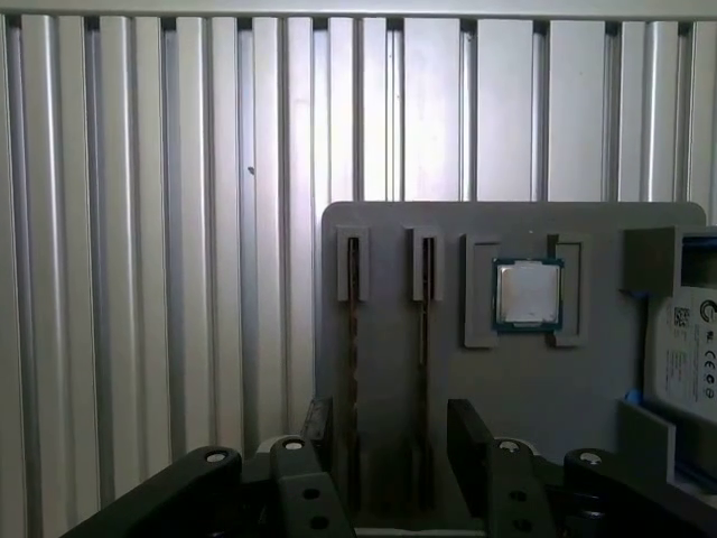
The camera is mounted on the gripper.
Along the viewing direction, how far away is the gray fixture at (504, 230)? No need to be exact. 0.23 m
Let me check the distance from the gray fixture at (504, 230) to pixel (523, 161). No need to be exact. 0.04 m
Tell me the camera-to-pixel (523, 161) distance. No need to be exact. 0.24 m
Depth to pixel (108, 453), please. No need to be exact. 0.24 m
